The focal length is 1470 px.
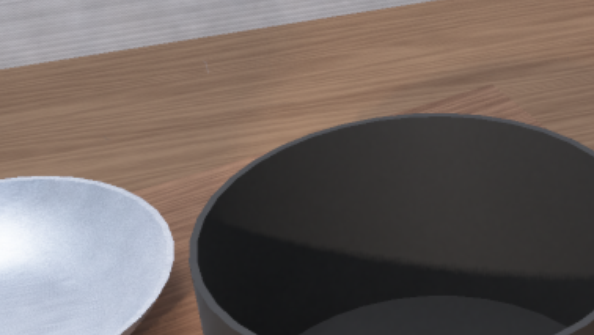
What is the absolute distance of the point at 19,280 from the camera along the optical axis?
0.704 metres

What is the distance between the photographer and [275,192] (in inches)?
23.95

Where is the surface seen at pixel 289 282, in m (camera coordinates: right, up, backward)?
(-0.003, -0.049, -0.631)

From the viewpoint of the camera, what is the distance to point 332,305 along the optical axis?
652mm

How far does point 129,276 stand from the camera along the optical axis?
68.0cm

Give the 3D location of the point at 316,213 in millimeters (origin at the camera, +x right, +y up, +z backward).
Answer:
(8, -19, -626)

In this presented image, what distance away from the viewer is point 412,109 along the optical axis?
0.815m

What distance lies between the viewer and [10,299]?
0.691 metres

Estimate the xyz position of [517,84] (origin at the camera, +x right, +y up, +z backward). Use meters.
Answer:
(0.125, 0.047, -0.831)

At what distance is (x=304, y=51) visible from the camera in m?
0.894

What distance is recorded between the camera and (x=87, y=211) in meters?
0.711

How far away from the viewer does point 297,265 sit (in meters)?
0.631

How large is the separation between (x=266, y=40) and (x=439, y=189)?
0.304 meters
